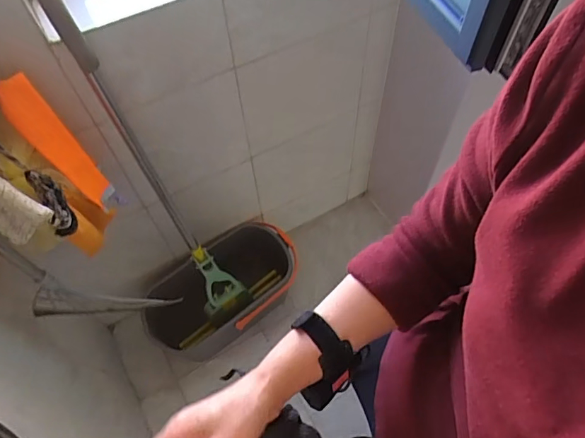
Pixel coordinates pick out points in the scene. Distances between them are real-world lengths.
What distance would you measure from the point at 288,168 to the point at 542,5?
31.49 inches

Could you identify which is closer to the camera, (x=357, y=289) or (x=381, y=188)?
(x=357, y=289)

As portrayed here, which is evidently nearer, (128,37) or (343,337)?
(343,337)

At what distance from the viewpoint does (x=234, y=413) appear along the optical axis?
375 mm

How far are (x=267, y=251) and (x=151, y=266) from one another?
338 mm

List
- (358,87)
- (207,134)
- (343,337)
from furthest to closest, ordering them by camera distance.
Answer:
(358,87) > (207,134) > (343,337)

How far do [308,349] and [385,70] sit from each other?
0.96 m

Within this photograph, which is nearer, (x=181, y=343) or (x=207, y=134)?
(x=207, y=134)

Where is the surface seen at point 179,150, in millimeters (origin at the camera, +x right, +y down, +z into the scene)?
(-246, -148, 976)

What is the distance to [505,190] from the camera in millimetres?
267

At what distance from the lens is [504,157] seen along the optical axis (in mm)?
268

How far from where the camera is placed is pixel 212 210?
1.24m

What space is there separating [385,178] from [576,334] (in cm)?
139.0

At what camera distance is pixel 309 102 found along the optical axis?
3.655 feet

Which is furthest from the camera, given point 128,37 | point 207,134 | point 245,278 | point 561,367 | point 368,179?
point 368,179

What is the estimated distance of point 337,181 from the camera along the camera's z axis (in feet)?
4.67

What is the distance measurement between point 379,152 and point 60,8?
105.2cm

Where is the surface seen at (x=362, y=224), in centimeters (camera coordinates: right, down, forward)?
(24.8, 1.9, 158.6)

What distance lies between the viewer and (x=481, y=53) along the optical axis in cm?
56.7

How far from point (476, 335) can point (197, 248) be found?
895mm

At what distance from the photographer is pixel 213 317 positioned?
125.4cm

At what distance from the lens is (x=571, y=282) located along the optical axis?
0.726 ft

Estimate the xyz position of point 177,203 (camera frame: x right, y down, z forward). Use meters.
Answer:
(-0.282, -0.039, 1.099)
